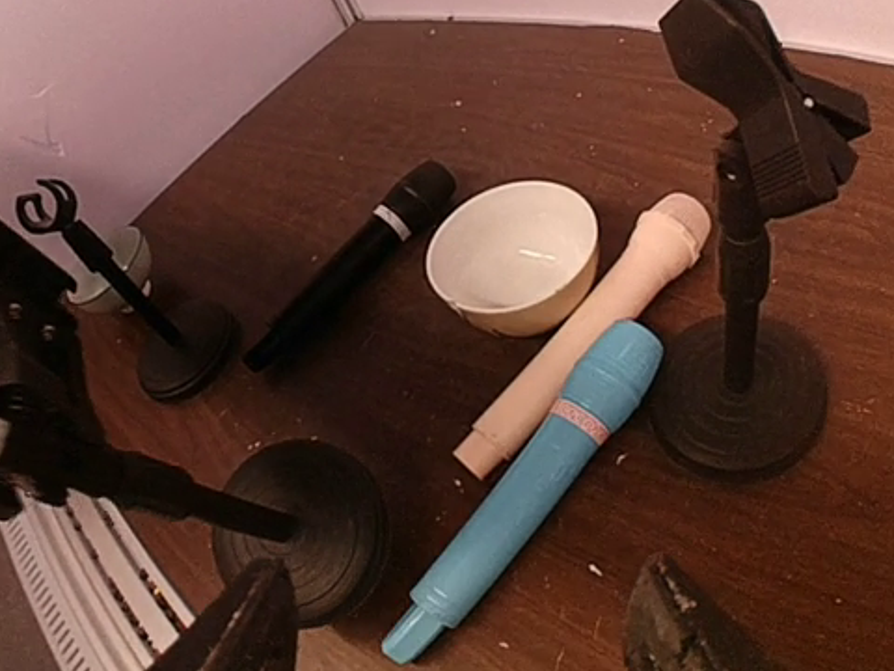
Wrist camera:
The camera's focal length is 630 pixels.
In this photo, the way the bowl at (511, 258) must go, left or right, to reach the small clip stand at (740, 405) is right.
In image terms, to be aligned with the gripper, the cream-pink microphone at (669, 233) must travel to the left.
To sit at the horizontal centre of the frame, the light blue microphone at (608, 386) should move left.
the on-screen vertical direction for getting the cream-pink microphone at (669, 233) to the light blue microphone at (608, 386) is down
